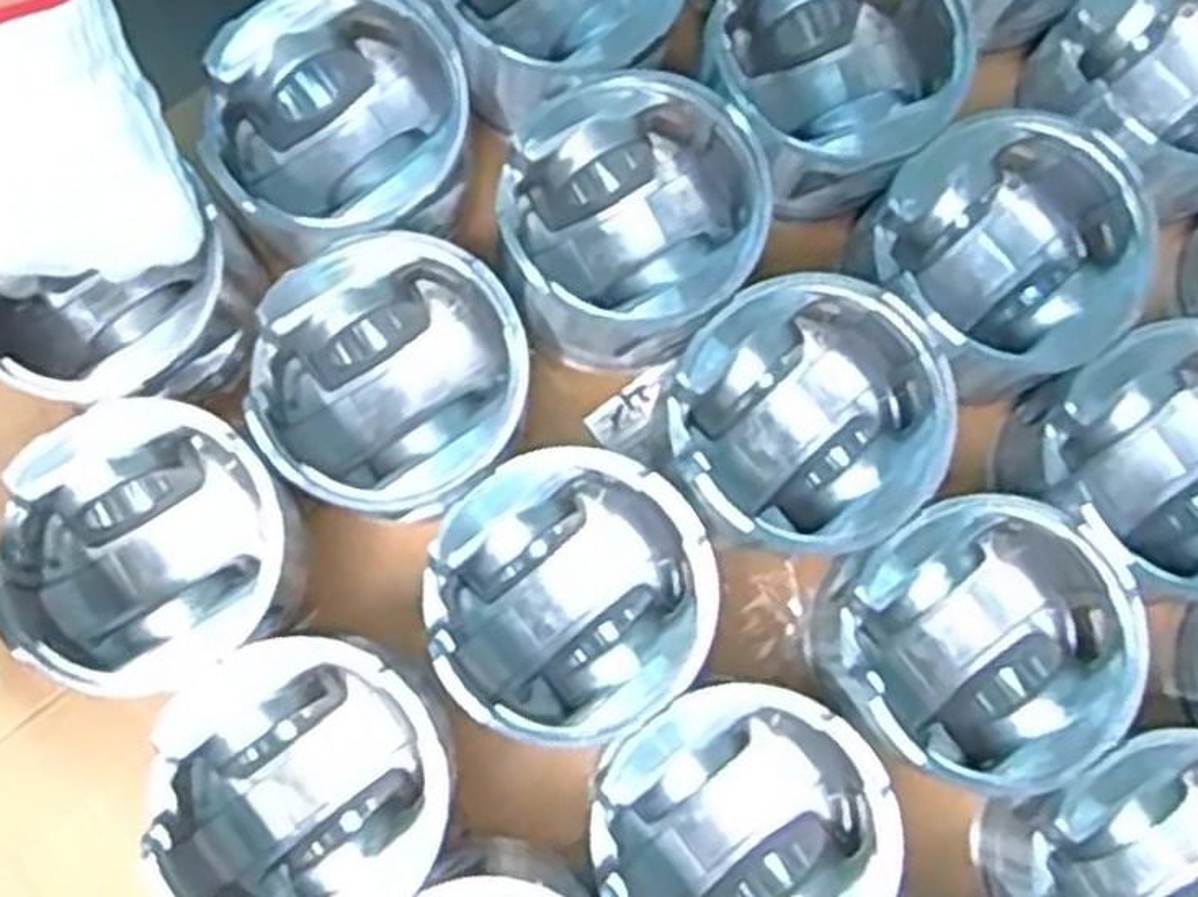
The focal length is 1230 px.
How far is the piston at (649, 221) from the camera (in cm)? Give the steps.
Edge pixels: (632, 70), (632, 373)
Real size ≈ 13.1 cm
Size in pixels = 373 - 70 = 303 px
Distance = focal length × real size / size in pixels = 1230 × 13.1 / 303 = 53.2 cm
